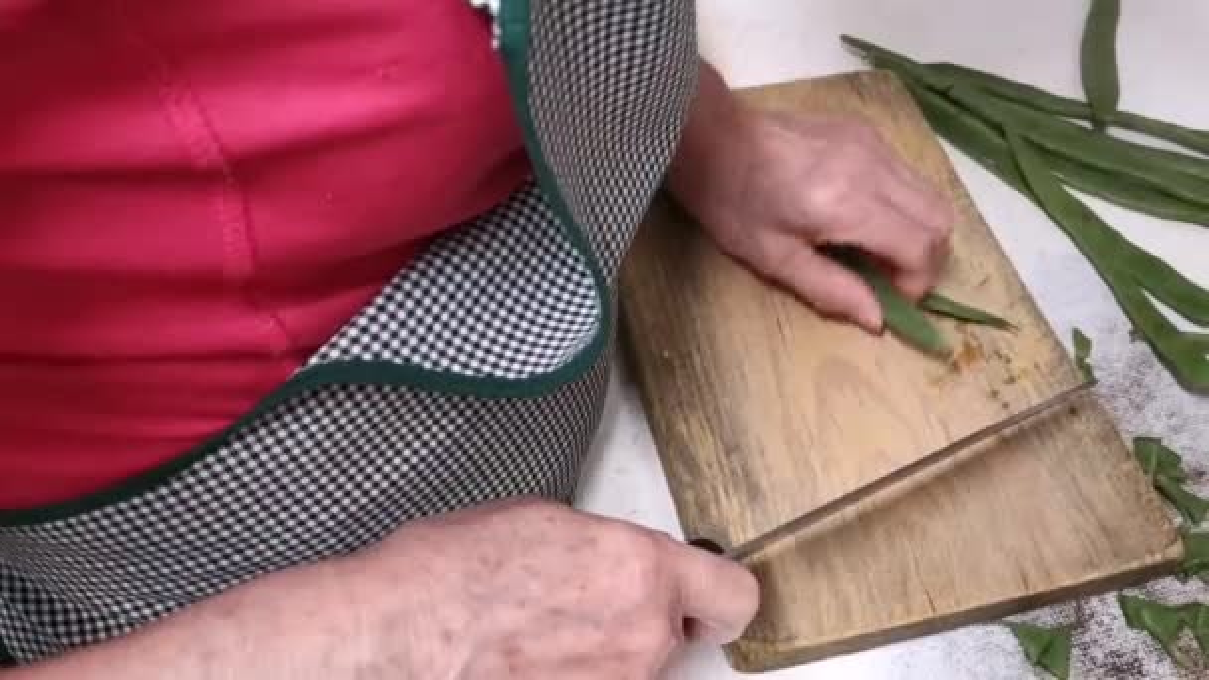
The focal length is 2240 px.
Q: Could you check which is nearer to the camera, the green bean pod seen at (x=1114, y=269) or pixel (x=400, y=368)?
A: Going with pixel (x=400, y=368).
Q: How far is the cut green bean seen at (x=895, y=307) from me, looking through this camera? Round it.
A: Somewhere near 96 cm.
Q: Which one's nearer, pixel (x=150, y=545) or pixel (x=756, y=171)?
A: Going with pixel (x=150, y=545).
Q: the knife seen at (x=891, y=478) further than 40 cm from cam
A: Yep.
Q: Tell me if pixel (x=875, y=508) is nearer to the camera than 40 cm.
A: Nope.
Q: Taking depth into account, what's the distance between the green bean pod seen at (x=1114, y=269) and the cut green bean seen at (x=895, y=307)? Round it.
A: It's about 11 cm.
